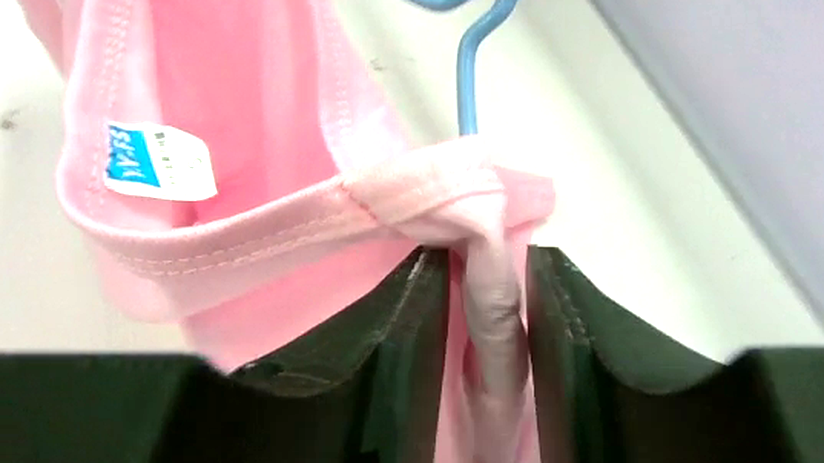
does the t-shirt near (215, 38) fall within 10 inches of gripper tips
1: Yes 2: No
1
